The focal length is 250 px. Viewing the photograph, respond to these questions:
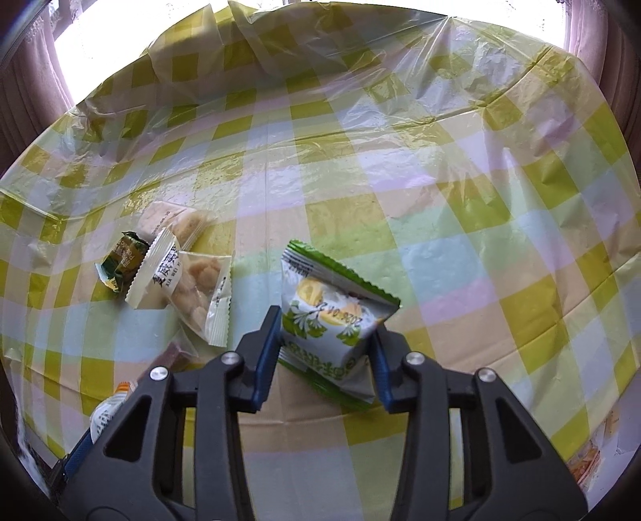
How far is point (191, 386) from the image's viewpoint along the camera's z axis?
0.064 metres

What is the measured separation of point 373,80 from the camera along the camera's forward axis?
0.303m

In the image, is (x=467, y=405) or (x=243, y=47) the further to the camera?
(x=243, y=47)

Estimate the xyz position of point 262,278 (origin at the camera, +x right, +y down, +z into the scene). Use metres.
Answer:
(-0.040, 0.018, 0.155)

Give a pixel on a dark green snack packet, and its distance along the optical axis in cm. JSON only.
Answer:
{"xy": [122, 263], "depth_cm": 15.0}

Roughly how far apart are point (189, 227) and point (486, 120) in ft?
1.079

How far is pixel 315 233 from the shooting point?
0.566 ft

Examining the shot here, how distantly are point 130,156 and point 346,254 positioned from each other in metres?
0.426

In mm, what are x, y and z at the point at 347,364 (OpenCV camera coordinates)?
(9, 44, 87)

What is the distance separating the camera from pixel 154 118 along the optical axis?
330 millimetres

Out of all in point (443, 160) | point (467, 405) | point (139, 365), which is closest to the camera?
point (467, 405)

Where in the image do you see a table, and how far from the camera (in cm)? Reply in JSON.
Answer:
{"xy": [460, 225], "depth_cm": 16.4}

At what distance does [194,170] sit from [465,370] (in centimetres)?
30.8

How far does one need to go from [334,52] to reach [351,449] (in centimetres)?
50.1

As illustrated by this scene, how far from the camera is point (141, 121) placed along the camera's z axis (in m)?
0.320

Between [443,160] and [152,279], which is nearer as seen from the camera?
[152,279]

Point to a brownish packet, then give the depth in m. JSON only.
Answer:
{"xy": [176, 355], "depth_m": 0.118}

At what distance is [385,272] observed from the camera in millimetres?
150

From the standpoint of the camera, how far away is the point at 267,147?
248mm

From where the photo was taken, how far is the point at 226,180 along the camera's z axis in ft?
0.726
